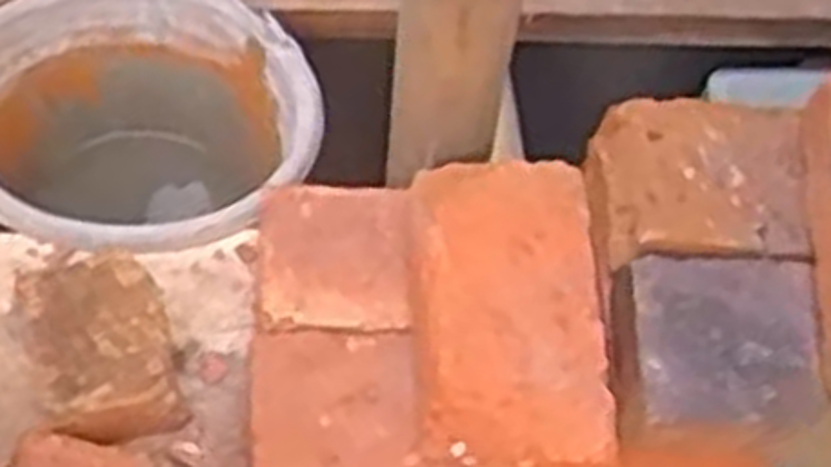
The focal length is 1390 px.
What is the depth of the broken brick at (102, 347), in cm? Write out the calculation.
Edges: (100, 253), (100, 443)
Physical size ~ 10.9 cm
Size in pixels = 443 - 253 = 190 px
Distance = focal length * physical size / size in pixels = 1390 * 10.9 / 190 = 79.7 cm
